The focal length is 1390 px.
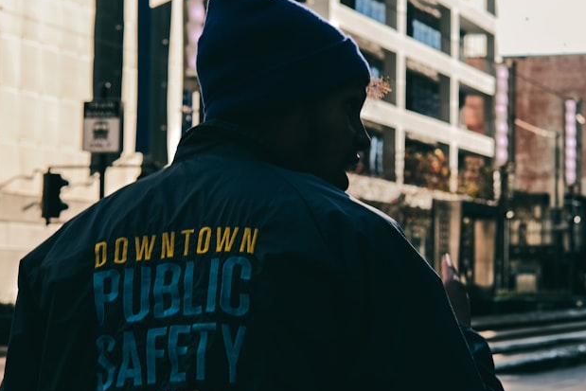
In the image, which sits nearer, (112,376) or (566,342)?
(112,376)

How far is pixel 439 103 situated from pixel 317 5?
47.0 ft

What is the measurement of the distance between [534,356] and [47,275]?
805 inches

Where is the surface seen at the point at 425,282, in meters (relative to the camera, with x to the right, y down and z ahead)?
(0.19, 0.12, 1.94)

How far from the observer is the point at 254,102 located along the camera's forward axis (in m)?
2.10

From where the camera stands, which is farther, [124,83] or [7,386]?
[124,83]

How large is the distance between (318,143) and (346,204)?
7.7 inches

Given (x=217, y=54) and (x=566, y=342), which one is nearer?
(x=217, y=54)

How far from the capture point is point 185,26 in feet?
134

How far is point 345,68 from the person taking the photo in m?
2.13

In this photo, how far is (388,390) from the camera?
188 cm

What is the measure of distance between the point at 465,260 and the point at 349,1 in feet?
40.8

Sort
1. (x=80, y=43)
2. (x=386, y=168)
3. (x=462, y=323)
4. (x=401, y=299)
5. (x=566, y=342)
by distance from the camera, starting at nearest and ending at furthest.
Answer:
(x=401, y=299) < (x=462, y=323) < (x=566, y=342) < (x=80, y=43) < (x=386, y=168)

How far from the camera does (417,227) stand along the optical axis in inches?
2307

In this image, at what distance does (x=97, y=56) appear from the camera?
38331 millimetres

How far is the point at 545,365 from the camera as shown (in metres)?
20.7

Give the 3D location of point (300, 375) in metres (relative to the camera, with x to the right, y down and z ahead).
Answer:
(0.01, 0.24, 1.86)

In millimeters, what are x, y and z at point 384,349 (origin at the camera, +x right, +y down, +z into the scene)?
(124, 209, 1875)

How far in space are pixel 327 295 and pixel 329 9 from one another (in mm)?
48827

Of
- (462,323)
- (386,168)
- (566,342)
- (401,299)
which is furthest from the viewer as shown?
(386,168)

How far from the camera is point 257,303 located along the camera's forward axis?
188cm

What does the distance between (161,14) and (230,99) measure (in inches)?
1545

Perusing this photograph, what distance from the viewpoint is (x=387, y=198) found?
5433 cm
